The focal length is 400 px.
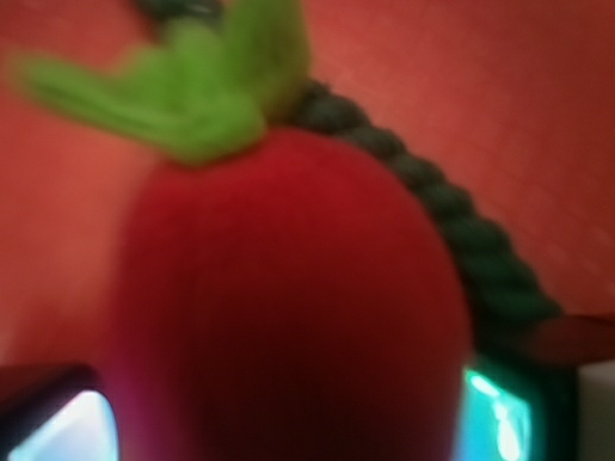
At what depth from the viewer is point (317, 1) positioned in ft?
0.273

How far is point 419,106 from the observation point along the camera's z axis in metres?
0.085

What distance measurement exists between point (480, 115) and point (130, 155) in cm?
7.3

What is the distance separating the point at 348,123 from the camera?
0.079 metres

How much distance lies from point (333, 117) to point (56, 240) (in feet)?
0.195

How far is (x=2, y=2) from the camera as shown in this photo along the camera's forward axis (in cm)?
7.4

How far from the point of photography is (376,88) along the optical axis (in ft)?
0.275

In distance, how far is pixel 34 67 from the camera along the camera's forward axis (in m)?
0.074

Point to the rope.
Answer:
(453, 213)

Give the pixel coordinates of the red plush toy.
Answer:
(286, 337)

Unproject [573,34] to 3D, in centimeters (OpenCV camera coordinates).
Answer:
(6.2, -4.6, 9.2)

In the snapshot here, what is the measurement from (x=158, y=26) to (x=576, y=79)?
9.2 cm

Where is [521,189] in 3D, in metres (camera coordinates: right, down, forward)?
(0.045, -0.009, 0.086)

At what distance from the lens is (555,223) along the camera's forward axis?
87 millimetres

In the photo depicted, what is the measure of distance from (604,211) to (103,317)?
10.9cm

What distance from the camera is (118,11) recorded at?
7.6 cm

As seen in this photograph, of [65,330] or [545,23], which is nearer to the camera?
[65,330]
